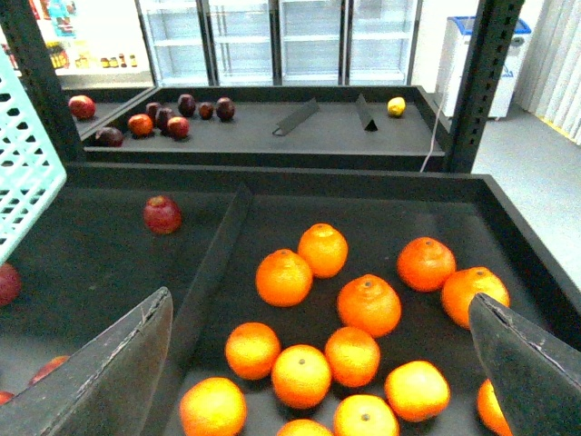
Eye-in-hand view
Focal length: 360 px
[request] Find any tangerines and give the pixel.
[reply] [368, 304]
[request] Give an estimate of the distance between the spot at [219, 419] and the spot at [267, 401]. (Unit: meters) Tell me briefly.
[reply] Just about 0.089 m.
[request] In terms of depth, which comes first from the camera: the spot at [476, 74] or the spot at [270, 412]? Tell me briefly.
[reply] the spot at [270, 412]
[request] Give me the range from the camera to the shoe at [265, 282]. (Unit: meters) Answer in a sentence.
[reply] I'd need a view that shows the shoe, and this one doesn't.
